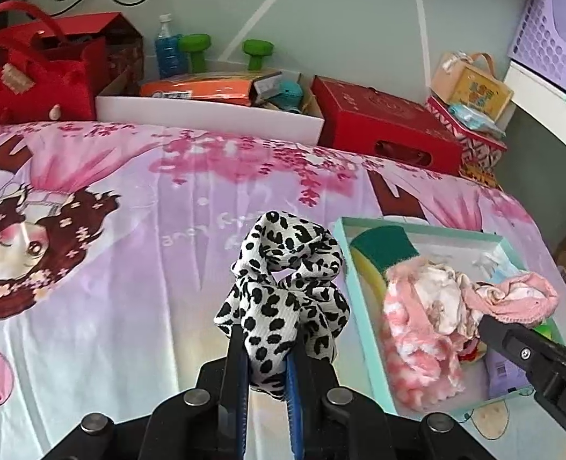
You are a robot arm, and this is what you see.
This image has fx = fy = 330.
[request] does the camera sit more than 3 in from the surface at (487, 306)
Write 1 for yes and 0 for no.
[reply] 1
[request] Can you tell if the bed at (75, 337) is closer to the camera than the surface at (227, 36)? Write 1 for yes and 0 for no.
[reply] 1
[request] Tell me the distance between the camera and the surface at (372, 172). (in inches) Leave out the unit.
[reply] 20.8
[request] Camera-to-surface at (91, 15) range? (in inches) Leave out the unit.
[reply] 17.9
